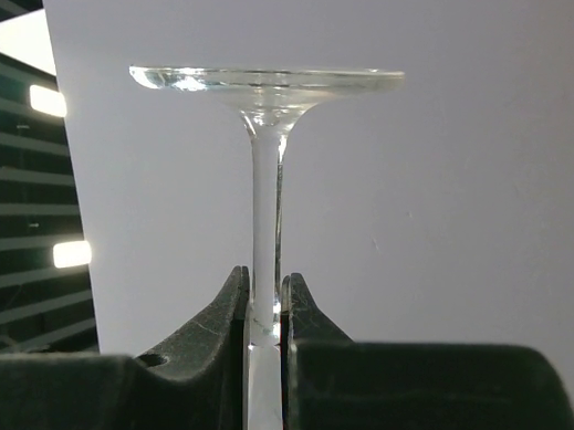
[request] Along the viewing direction, how far away is the point at (50, 327)?
[reply] ~216.2 cm
[request] Depth check: which is nearer the camera, the point at (73, 296) or the point at (355, 248)?
[reply] the point at (355, 248)
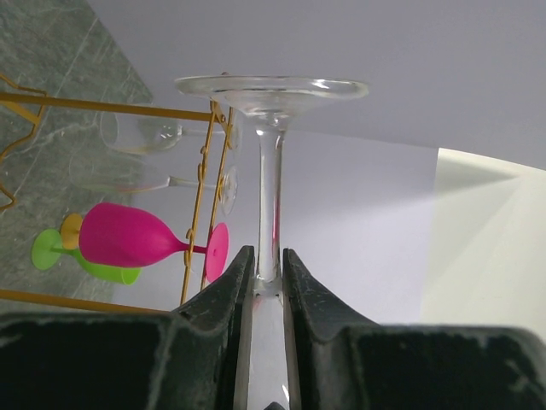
[request] Along the viewing direction, how far away is the point at (502, 266)?
[reply] ~99.0 cm
[request] Depth check: which is nearer the camera, the point at (448, 319) or the point at (65, 202)?
[reply] the point at (65, 202)
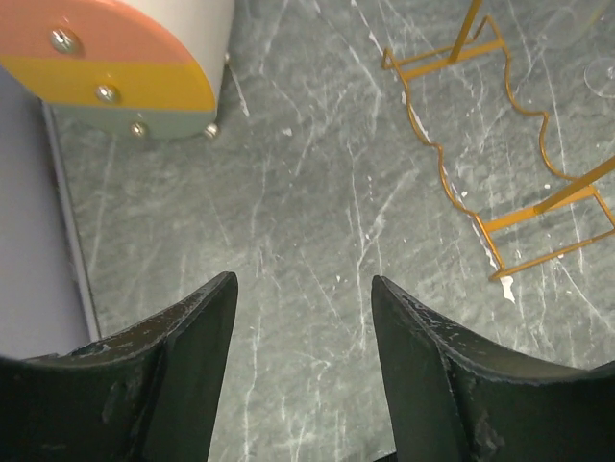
[request] Along the viewing direction, how far away is the point at (429, 55)?
[reply] ~56.5 cm
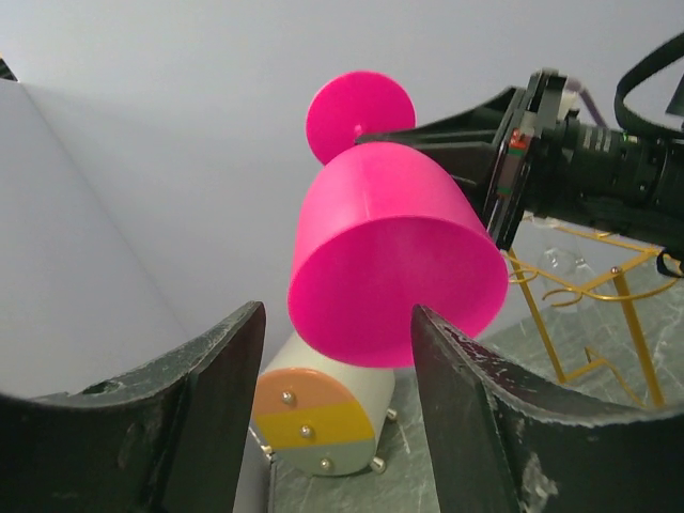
[request] Along the viewing direction, how far away is the point at (372, 149)?
[reply] ~18.5 cm
